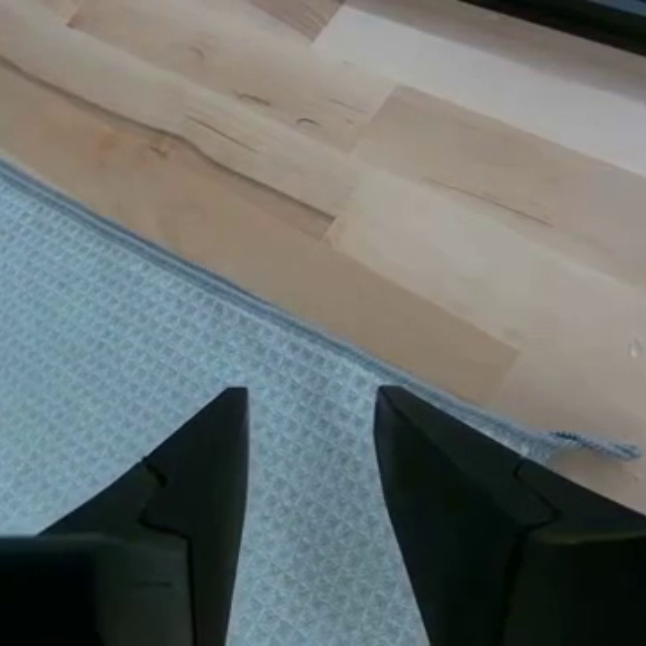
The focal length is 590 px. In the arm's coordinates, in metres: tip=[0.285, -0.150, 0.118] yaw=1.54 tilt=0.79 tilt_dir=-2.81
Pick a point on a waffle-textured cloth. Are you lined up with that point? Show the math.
Waffle-textured cloth: at (9, 347)
Going straight down, the gripper lands at: (408, 480)
Offset right in the picture ≈ -0.190 m
Offset up in the picture ≈ 0.069 m
Picture right, in the arm's axes = (cos(yaw), sin(yaw)) = (cos(1.54), sin(1.54)) = (0.031, 1.000)
Picture up, in the arm's axes = (-sin(yaw), cos(yaw)) = (-1.000, 0.031)
Move = offset right × picture right + offset up × picture up = -0.190 × (0.031, 1.000) + 0.069 × (-1.000, 0.031) = (-0.075, -0.188) m
New position = tip + move = (0.285, -0.150) + (-0.075, -0.188) = (0.210, -0.338) m
Length of the move = √((-0.075)² + (-0.188)²) = 0.202 m
Lined up (within 0.02 m)? 0.202 ≥ 0.02, so no
